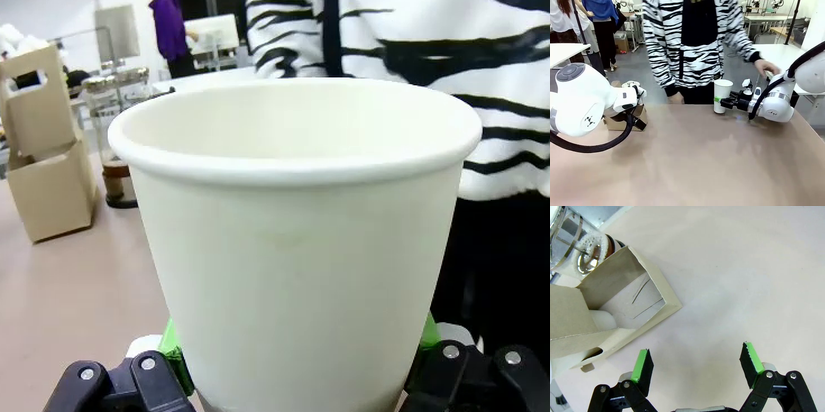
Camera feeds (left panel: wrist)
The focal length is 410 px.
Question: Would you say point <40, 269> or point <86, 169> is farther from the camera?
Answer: Farther: point <86, 169>

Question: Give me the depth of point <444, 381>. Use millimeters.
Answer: Roughly 87 mm from the viewpoint.

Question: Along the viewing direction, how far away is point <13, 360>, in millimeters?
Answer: Close to 258 mm.

